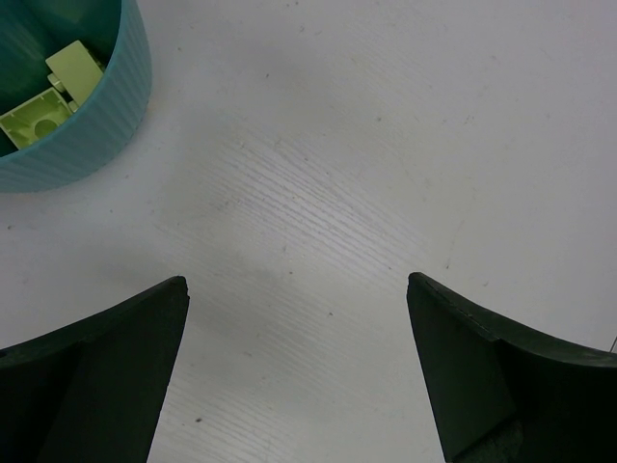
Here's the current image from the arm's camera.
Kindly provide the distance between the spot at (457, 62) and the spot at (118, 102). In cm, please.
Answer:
25.1 centimeters
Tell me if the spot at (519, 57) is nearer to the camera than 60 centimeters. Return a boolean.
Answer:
true
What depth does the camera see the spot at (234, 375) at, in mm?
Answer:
I'd estimate 256 millimeters.
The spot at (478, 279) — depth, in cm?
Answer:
29.9 centimeters.
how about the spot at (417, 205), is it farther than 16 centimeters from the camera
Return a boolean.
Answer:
true
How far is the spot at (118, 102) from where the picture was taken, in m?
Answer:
Looks like 0.178 meters.
